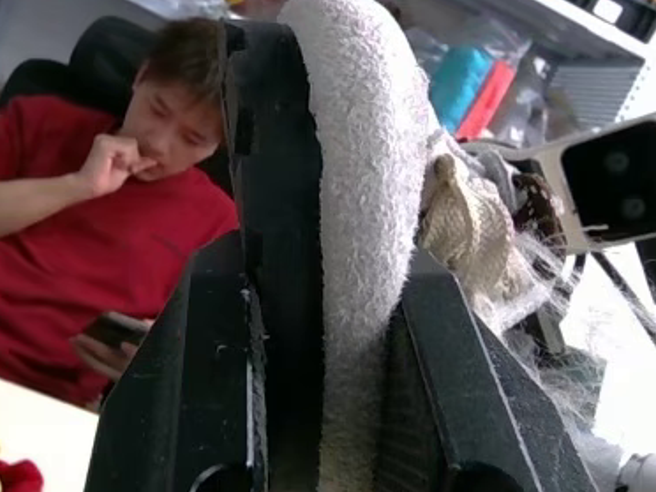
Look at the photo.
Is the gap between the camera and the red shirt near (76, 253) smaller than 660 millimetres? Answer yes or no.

no

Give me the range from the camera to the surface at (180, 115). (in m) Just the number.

0.925

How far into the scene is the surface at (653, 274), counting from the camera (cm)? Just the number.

27.5

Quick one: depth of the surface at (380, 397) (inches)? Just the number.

3.1

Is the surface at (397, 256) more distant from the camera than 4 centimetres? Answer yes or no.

yes

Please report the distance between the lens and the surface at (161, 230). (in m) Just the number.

0.987

